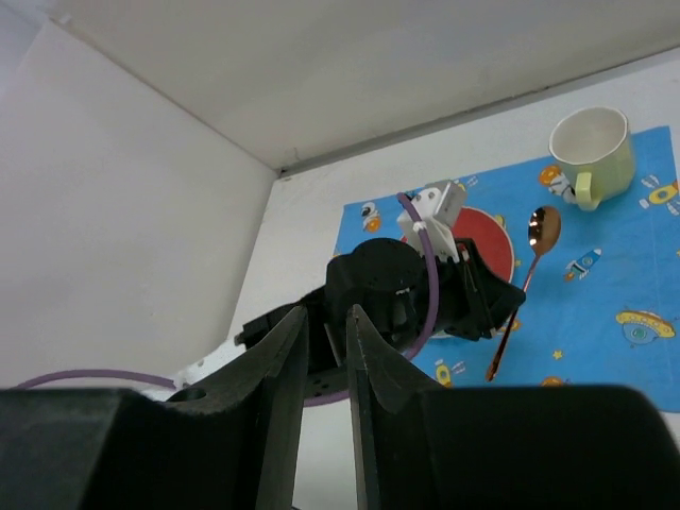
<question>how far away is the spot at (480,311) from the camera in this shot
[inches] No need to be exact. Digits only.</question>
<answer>16</answer>
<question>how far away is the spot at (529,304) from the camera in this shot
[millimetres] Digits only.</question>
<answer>562</answer>
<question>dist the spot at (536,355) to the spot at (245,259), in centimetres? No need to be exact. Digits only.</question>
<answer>74</answer>
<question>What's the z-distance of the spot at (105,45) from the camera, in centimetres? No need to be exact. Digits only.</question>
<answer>84</answer>
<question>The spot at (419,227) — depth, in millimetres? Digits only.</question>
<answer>354</answer>
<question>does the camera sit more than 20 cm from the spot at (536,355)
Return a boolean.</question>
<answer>True</answer>
